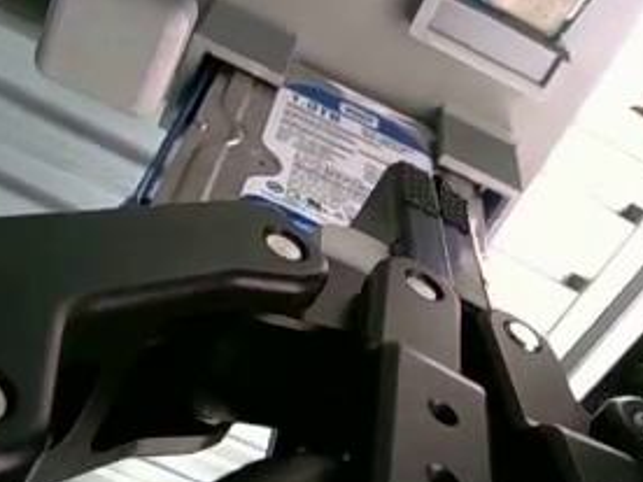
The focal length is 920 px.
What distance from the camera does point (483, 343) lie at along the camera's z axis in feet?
0.41

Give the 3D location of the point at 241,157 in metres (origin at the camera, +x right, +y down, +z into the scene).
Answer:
(-0.023, -0.024, 0.270)

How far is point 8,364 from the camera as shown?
0.08 meters

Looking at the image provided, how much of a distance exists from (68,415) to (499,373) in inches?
2.13

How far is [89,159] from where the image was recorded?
15.22 inches

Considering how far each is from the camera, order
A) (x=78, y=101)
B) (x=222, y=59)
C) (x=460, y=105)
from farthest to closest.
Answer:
(x=78, y=101) > (x=460, y=105) > (x=222, y=59)

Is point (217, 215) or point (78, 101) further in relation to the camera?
point (78, 101)

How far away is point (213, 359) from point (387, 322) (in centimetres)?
2.1

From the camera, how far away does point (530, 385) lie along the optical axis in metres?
0.12

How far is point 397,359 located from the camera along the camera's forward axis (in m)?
0.10

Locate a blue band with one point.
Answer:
(383,129)

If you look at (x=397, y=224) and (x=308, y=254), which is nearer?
(x=308, y=254)

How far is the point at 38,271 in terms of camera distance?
89mm

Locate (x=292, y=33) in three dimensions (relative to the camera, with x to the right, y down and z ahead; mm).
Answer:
(-10, -75, 342)

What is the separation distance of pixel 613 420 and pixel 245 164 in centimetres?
16.8

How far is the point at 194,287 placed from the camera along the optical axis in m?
0.10

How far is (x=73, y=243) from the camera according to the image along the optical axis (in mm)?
96

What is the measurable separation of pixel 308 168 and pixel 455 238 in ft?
0.45
